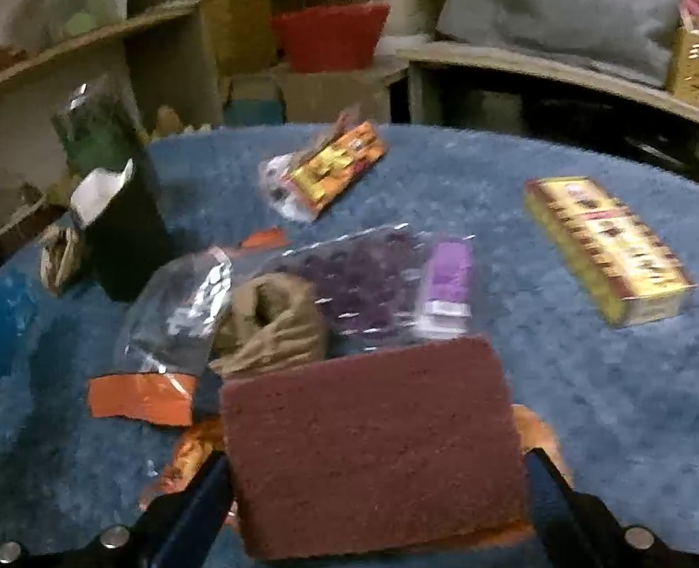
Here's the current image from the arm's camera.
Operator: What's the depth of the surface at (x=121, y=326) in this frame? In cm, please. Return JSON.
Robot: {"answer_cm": 22.0}
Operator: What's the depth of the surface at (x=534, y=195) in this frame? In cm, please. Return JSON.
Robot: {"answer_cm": 25.3}
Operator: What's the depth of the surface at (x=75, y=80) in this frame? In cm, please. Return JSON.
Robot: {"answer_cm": 66.4}
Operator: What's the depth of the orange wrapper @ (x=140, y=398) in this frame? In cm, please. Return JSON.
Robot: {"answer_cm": 14.7}
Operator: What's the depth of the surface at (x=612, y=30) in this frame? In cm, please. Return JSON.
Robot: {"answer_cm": 50.6}
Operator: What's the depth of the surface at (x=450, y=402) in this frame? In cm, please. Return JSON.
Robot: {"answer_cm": 11.0}
